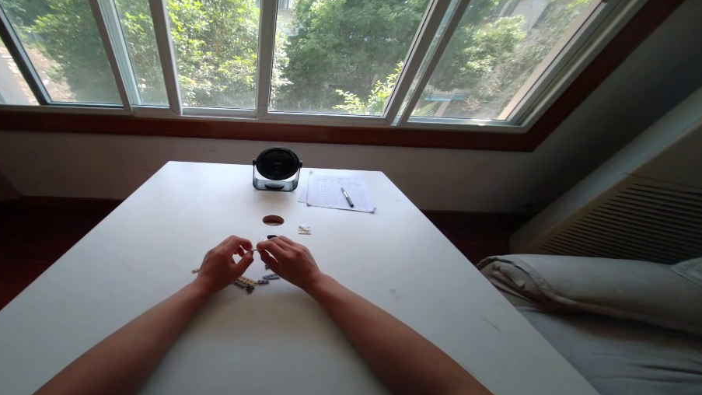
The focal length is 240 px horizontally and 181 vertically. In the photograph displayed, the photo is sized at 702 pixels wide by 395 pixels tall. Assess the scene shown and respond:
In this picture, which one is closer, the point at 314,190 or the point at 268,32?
the point at 314,190

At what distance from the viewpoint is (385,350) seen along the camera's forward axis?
36.0cm

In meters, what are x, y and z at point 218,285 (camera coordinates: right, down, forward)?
(-0.217, 0.203, 0.363)

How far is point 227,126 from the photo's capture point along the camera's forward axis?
127.1 cm

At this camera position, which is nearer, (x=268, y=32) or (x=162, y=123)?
(x=268, y=32)

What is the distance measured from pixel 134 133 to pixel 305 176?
119.9 cm

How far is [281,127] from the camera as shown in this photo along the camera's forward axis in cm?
138.7

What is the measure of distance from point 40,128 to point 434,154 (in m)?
2.696

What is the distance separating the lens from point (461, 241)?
291.5cm

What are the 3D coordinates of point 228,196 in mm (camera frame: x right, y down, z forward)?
(-391, -8, 725)

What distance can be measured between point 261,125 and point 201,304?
4.215 feet

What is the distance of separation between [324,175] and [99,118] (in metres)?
1.342

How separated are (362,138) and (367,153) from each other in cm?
27.0

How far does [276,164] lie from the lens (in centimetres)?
74.5

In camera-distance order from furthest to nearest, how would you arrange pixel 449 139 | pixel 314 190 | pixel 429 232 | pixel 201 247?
1. pixel 449 139
2. pixel 314 190
3. pixel 429 232
4. pixel 201 247

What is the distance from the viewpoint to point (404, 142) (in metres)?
1.923

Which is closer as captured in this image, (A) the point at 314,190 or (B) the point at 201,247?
(B) the point at 201,247

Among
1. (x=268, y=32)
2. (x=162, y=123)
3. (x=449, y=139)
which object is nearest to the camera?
(x=268, y=32)

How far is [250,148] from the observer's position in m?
1.381

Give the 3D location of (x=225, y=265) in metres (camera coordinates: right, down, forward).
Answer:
(-0.210, 0.160, 0.377)

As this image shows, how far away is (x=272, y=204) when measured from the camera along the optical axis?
73.0 centimetres

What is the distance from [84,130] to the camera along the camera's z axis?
3.350 feet

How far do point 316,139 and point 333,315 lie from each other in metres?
1.437
